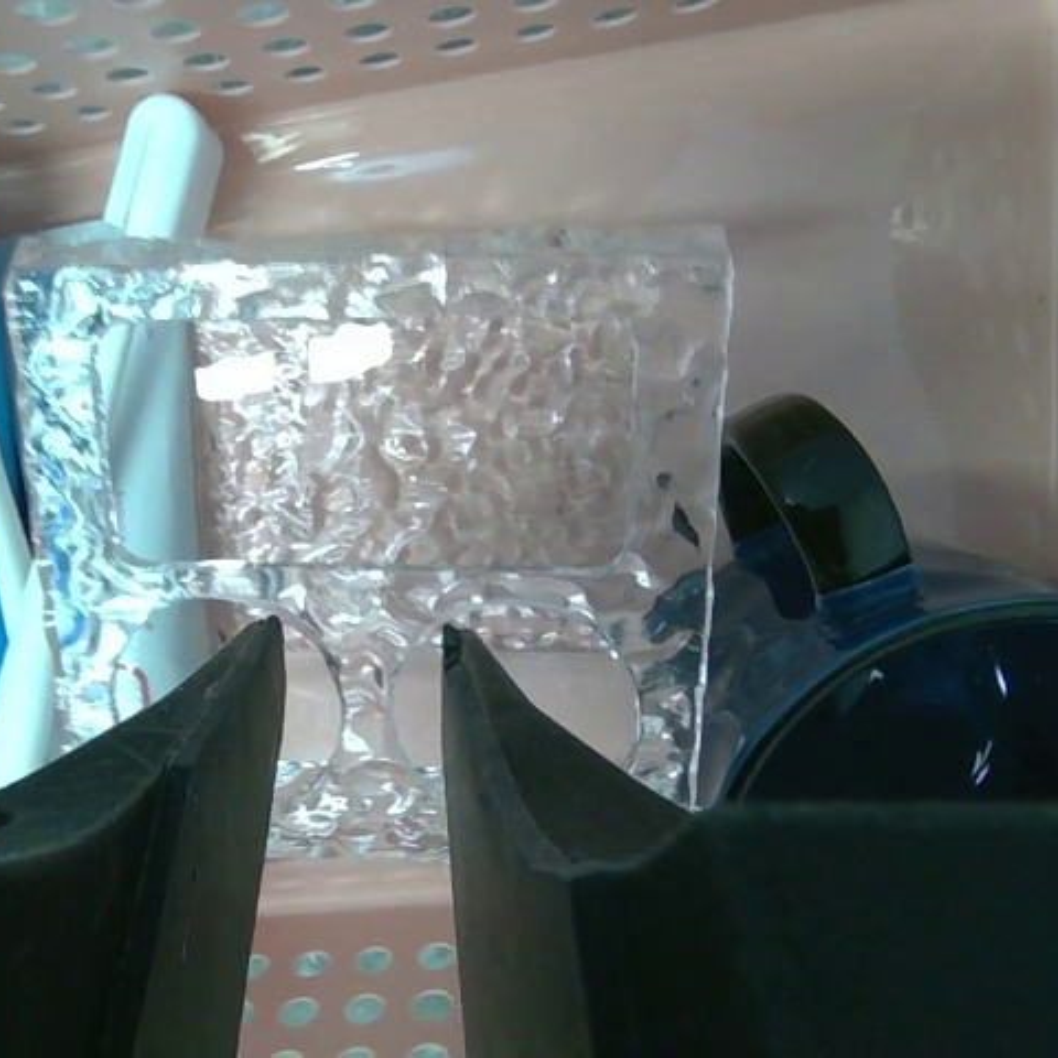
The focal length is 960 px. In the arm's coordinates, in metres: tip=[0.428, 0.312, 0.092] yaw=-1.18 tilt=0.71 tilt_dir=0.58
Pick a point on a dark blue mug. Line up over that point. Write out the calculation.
Dark blue mug: pixel (924, 677)
Where the gripper would land: (357, 644)
Gap right in the image ≈ 0.111 m
Gap up in the image ≈ -0.026 m
Image right, in the arm's axes = (cos(yaw), sin(yaw)) = (cos(-1.18), sin(-1.18)) = (0.381, -0.925)
Image up, in the arm's axes = (-sin(yaw), cos(yaw)) = (0.925, 0.381)
Move = gap right × image right + gap up × image up = 0.111 × (0.381, -0.925) + (-0.026) × (0.925, 0.381) = (0.018, -0.113) m
New position = tip + move = (0.428, 0.312) + (0.018, -0.113) = (0.446, 0.199) m
Distance to move = √(0.018² + (-0.113)²) = 0.114 m
Lined up before moving (within 0.02 m)? 0.114 ≥ 0.02, so no
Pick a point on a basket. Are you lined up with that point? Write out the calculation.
Basket: pixel (1003, 186)
Where the gripper would land: (357, 644)
Gap right in the image ≈ 0.119 m
Gap up in the image ≈ 0.078 m
Image right, in the arm's axes = (cos(yaw), sin(yaw)) = (cos(-1.18), sin(-1.18)) = (0.381, -0.925)
Image up, in the arm's axes = (-sin(yaw), cos(yaw)) = (0.925, 0.381)
Move = gap right × image right + gap up × image up = 0.119 × (0.381, -0.925) + 0.078 × (0.925, 0.381) = (0.117, -0.080) m
New position = tip + move = (0.428, 0.312) + (0.117, -0.080) = (0.545, 0.232) m
Distance to move = √(0.117² + (-0.080)²) = 0.142 m
Lined up (within 0.02 m)? 0.142 ≥ 0.02, so no
